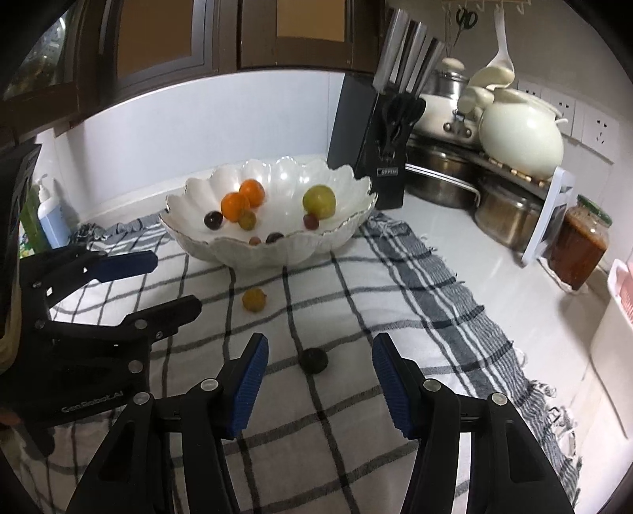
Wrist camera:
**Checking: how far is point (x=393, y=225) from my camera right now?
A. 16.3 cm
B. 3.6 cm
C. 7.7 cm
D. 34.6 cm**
D. 34.6 cm

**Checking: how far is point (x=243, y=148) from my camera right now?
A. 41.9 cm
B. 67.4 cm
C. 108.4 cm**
A. 41.9 cm

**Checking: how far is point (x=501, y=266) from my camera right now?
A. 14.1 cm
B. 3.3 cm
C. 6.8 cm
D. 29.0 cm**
D. 29.0 cm

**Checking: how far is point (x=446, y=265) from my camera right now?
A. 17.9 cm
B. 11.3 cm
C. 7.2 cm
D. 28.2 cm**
D. 28.2 cm

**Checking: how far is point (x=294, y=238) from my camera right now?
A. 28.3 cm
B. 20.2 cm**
B. 20.2 cm

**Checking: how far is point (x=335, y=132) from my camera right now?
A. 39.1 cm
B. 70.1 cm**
A. 39.1 cm

